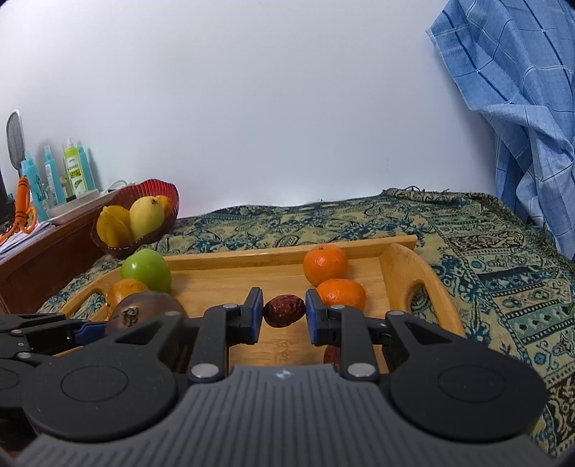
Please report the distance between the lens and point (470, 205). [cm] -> 37.9
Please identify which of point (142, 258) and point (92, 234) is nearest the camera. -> point (142, 258)
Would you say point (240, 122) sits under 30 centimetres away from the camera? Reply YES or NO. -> NO.
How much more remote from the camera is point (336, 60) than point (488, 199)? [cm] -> 10.8
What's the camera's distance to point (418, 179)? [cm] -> 58.2
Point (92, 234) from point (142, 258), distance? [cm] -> 34.7
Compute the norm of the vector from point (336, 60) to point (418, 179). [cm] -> 33.9
